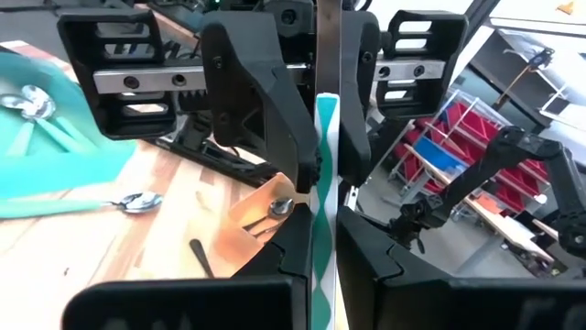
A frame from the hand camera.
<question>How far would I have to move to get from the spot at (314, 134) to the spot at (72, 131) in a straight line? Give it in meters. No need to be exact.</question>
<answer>0.52</answer>
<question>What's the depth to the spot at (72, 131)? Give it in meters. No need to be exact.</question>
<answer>0.46</answer>
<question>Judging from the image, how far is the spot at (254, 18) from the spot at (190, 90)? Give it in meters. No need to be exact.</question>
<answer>0.05</answer>
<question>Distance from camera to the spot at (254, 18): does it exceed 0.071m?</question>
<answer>Yes.</answer>
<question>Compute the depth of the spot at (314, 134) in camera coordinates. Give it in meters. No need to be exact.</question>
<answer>0.09</answer>
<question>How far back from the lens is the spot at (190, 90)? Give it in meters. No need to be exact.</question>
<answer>0.14</answer>
